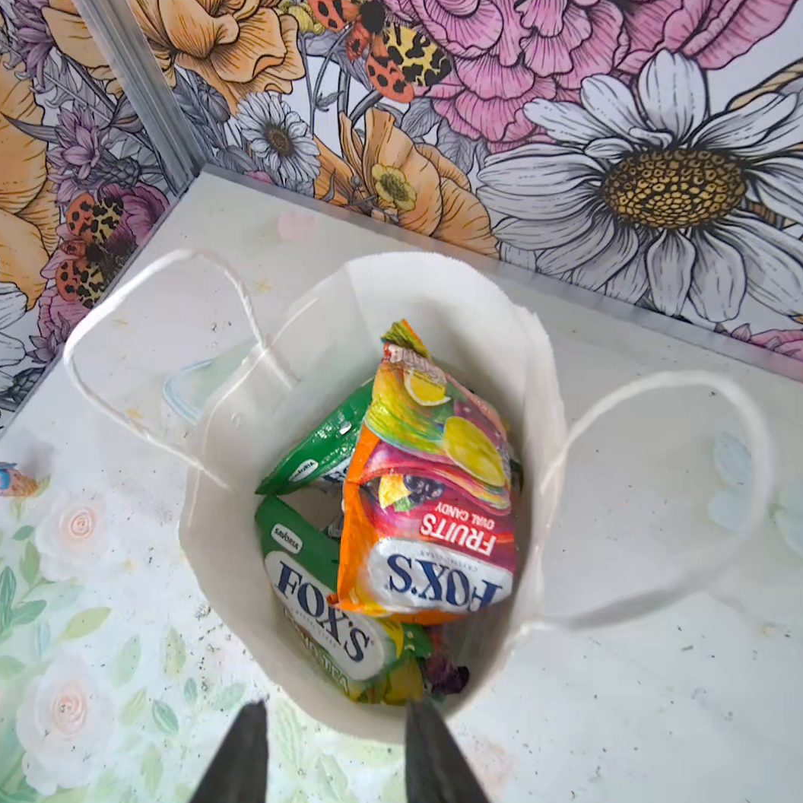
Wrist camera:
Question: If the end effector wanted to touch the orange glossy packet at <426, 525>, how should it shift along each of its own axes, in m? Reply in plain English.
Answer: Shift 0.051 m to the right, 0.072 m down and 0.160 m forward.

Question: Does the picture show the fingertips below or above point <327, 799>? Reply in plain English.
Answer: The fingertips appear above point <327, 799> in the picture.

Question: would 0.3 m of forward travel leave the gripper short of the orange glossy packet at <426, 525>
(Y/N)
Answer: N.

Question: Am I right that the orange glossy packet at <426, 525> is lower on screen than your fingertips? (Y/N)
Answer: N.

